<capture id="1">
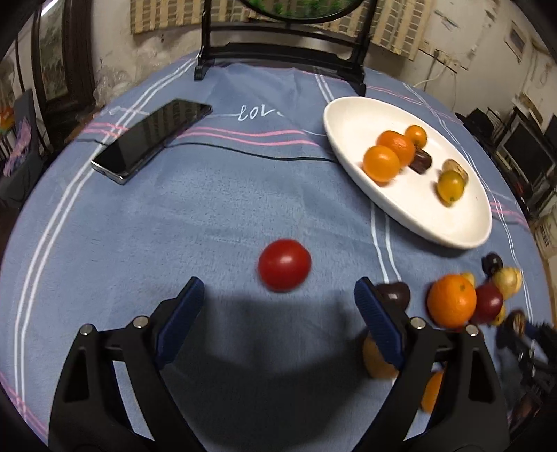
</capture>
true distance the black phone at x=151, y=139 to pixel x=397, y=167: 10.1 inches
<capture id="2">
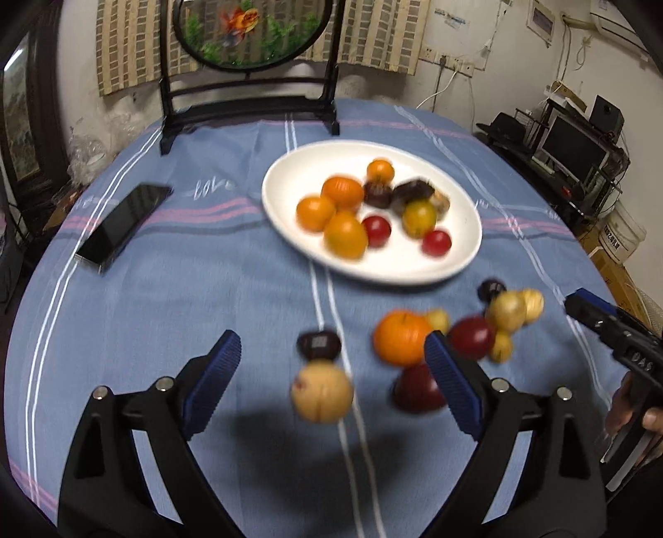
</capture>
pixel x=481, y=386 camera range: 2.7 inches
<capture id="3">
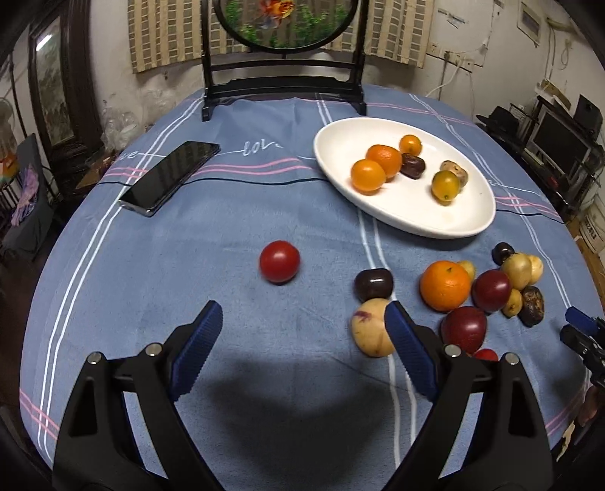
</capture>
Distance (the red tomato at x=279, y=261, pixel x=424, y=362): 4.9 inches
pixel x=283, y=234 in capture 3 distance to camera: 8.4 inches
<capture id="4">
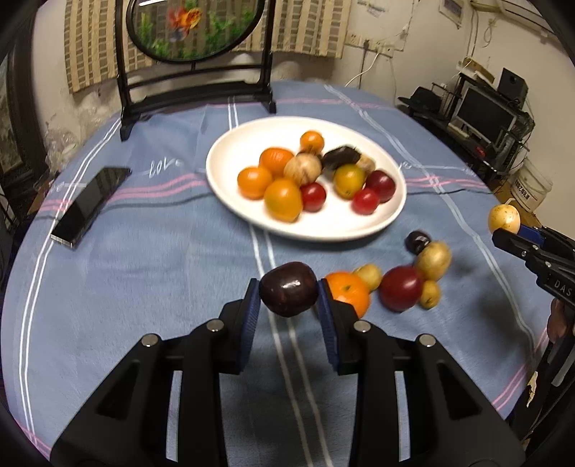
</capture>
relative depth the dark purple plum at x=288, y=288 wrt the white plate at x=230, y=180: -5.9 inches
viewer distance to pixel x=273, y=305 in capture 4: 4.2 inches
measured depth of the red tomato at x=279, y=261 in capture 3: 6.7 inches
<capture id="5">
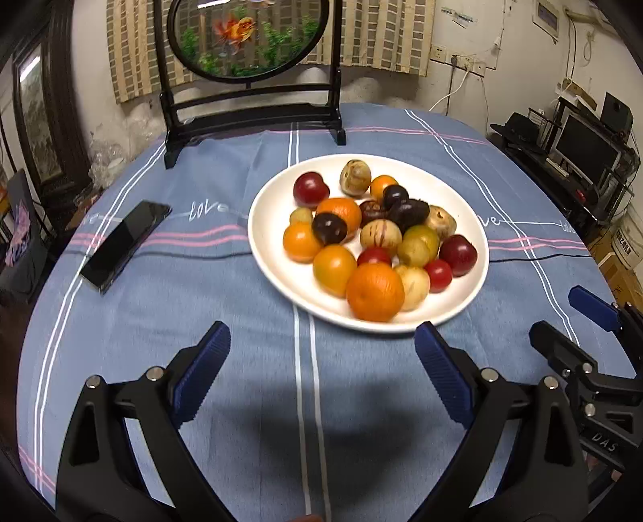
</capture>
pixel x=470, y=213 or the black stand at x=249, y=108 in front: Pixel x=470, y=213
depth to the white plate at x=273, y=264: 8.5 inches
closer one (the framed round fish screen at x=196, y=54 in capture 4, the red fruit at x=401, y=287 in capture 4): The red fruit
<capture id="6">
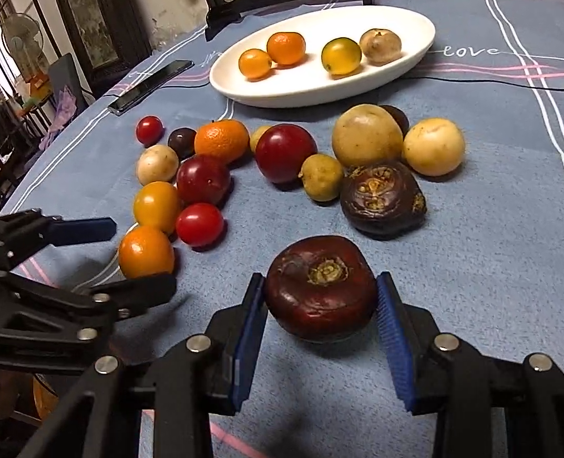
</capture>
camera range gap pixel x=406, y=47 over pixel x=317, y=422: 6.9 inches
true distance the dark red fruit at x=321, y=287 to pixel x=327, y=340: 0.8 inches
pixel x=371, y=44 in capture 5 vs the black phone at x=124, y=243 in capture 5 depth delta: 18.1 inches
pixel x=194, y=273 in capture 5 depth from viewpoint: 9.0 inches
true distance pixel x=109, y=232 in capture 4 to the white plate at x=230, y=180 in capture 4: 6.5 inches
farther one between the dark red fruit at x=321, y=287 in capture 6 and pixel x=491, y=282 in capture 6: Pixel x=491, y=282 in capture 6
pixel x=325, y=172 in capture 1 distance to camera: 7.6 inches
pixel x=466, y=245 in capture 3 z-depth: 8.5 inches
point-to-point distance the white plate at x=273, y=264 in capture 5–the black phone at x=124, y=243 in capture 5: 8.5 inches
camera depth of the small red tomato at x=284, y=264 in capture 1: 4.7 inches
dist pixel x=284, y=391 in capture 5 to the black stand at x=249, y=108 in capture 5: 19.2 inches
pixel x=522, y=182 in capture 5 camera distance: 14.8 inches
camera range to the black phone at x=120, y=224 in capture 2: 9.2 inches
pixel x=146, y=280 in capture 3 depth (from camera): 6.8 inches
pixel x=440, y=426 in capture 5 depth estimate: 5.5 inches
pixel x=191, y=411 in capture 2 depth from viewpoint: 2.4 inches
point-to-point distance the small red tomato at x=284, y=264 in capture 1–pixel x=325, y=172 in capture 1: 4.4 inches
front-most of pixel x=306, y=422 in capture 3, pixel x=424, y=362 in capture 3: Pixel x=424, y=362 in capture 3
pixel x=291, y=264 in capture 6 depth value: 4.5 inches
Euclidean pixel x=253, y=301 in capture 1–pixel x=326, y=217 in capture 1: 3.5 inches
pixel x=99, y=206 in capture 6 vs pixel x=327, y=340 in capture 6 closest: Pixel x=327, y=340 in capture 6
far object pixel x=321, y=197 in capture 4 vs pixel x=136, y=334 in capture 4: Pixel x=321, y=197 in capture 4
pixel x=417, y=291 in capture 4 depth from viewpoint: 6.3 inches
